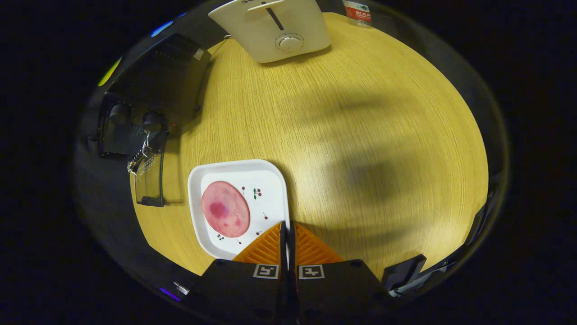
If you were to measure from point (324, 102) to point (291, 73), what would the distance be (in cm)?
8.1

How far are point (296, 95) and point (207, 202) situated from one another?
0.196 m

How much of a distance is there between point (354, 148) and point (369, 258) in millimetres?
141

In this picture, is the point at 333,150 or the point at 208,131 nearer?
the point at 333,150

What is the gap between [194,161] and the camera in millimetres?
189

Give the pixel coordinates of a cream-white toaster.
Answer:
(275, 27)

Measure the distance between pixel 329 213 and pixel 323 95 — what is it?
0.487ft

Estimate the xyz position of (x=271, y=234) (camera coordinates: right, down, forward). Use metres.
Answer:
(-0.019, 0.073, 0.117)

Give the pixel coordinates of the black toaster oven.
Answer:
[153, 90]

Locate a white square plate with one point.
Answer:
(266, 180)

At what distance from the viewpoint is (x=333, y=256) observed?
80mm

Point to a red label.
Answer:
[358,11]

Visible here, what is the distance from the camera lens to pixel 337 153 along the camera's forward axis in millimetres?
135

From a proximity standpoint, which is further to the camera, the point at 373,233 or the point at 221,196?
the point at 221,196

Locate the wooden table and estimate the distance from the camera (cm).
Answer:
(359, 135), 13.1 cm

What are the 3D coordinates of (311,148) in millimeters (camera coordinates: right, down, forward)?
(19, -18, 143)

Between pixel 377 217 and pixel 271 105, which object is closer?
pixel 377 217

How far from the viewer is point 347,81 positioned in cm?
14.4

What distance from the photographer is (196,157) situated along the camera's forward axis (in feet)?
0.619

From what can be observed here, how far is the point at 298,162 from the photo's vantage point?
0.145 m

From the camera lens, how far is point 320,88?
152 millimetres

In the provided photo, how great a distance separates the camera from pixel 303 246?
0.322ft
